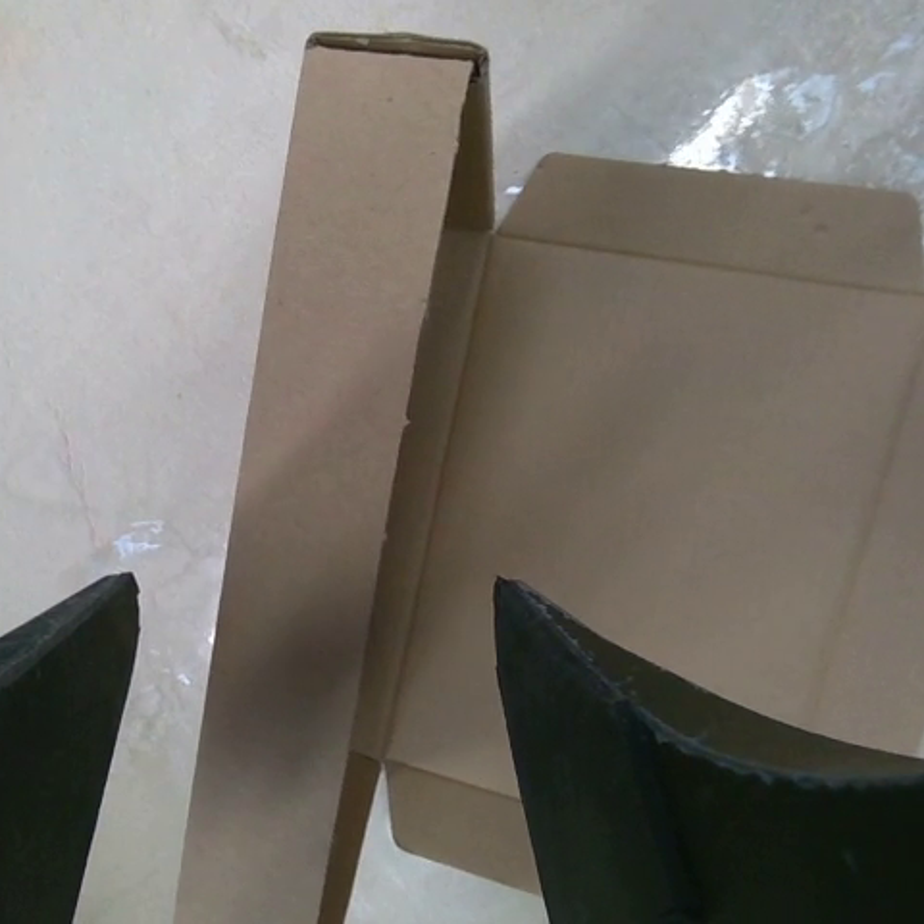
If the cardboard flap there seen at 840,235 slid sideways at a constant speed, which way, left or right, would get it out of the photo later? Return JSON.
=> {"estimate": "left"}
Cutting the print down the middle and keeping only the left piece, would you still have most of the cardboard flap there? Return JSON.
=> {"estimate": "no"}
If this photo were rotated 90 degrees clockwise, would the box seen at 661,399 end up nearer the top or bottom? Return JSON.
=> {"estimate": "bottom"}
